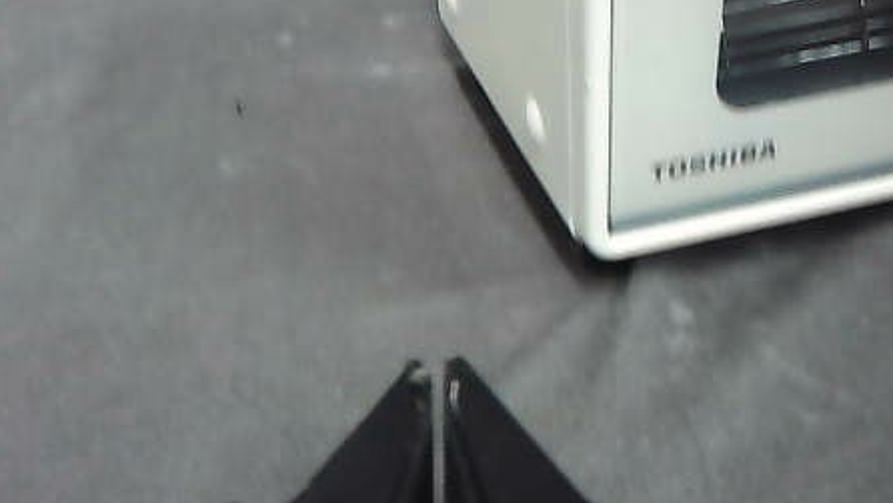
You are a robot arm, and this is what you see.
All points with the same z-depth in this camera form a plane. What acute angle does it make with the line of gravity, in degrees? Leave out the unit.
38

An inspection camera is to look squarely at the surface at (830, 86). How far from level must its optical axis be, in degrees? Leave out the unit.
7

